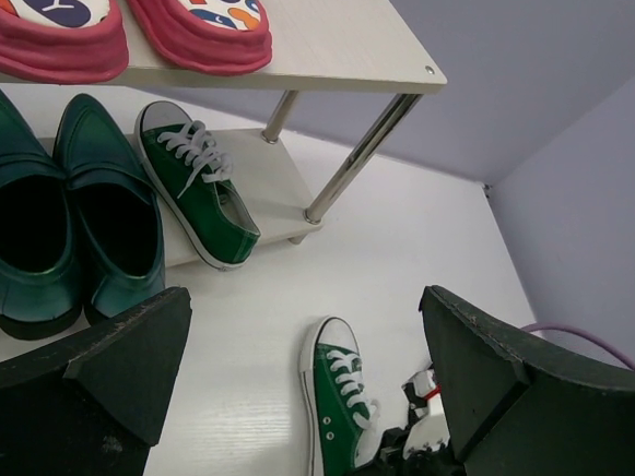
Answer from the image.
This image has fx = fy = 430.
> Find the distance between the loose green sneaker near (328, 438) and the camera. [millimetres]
I'd estimate 498 millimeters.
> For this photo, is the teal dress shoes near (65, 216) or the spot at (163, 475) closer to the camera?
the teal dress shoes near (65, 216)
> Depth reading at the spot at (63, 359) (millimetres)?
Depth: 84 millimeters.
